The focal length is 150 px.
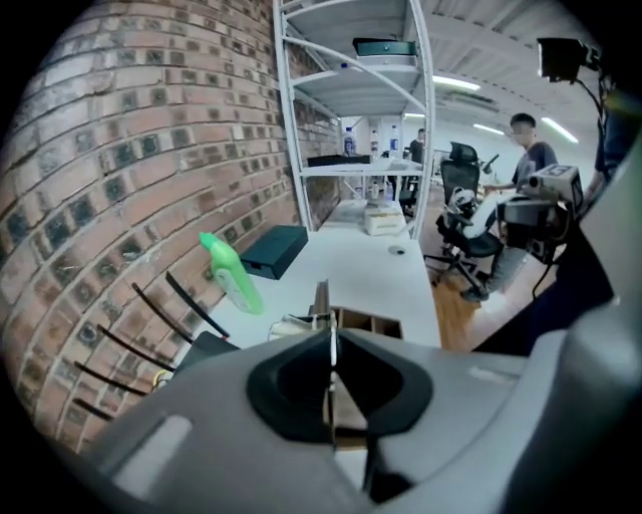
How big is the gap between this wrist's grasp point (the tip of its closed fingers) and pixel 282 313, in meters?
0.29

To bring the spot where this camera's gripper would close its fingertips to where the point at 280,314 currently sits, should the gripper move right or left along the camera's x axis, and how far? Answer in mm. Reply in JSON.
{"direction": "left", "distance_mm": 125}

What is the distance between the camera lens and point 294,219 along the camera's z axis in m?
0.78

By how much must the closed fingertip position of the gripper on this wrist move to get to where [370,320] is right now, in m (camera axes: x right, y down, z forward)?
(0.066, 0.057, 0.128)

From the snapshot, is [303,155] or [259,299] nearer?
[259,299]

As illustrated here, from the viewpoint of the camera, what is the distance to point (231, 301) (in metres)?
0.39

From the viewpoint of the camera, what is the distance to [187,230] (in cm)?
29.1

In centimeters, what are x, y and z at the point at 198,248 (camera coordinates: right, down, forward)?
(-33.7, -1.8, 32.6)

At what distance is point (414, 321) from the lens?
301mm

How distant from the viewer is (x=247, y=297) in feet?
1.04

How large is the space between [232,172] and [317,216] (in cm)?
69.6

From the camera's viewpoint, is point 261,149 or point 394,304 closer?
point 394,304

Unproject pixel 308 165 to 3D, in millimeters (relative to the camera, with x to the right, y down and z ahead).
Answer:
(-88, -431, 657)

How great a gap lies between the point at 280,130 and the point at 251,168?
0.27 metres

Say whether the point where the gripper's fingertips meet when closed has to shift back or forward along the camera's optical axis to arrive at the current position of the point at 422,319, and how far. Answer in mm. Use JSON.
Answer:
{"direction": "forward", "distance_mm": 190}

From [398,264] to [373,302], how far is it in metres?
0.17

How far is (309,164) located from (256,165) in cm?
27.5

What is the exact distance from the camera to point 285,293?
0.41m

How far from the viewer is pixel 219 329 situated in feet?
0.88

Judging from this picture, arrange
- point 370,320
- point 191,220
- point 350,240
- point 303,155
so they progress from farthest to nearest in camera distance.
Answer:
point 303,155 → point 350,240 → point 191,220 → point 370,320

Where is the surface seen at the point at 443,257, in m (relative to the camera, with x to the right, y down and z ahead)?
(1.201, 0.024, 1.326)

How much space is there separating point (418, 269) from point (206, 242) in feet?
1.81

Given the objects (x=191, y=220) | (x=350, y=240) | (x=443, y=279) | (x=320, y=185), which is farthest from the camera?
(x=443, y=279)

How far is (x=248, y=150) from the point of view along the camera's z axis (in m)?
0.42

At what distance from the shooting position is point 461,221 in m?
0.85

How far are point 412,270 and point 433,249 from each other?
1.56m
